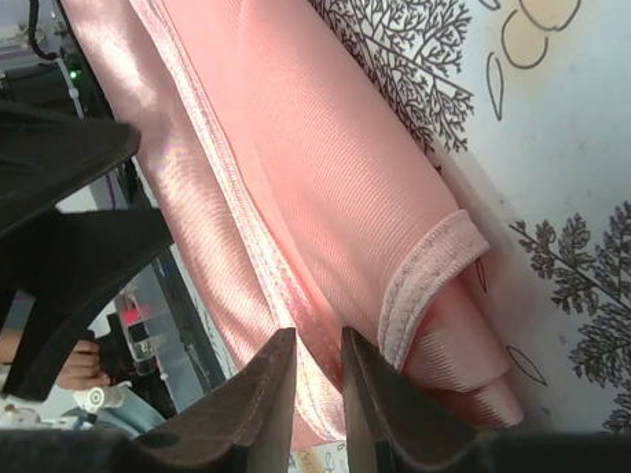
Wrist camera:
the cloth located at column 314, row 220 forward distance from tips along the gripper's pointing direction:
0.011 metres.
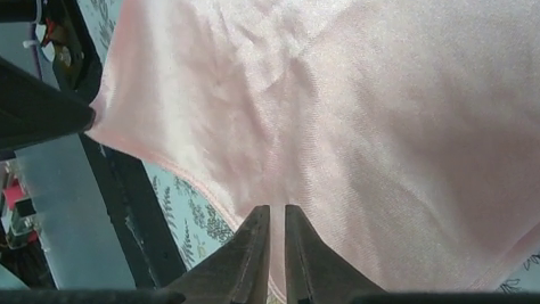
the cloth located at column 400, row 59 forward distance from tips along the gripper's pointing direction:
0.052 metres.
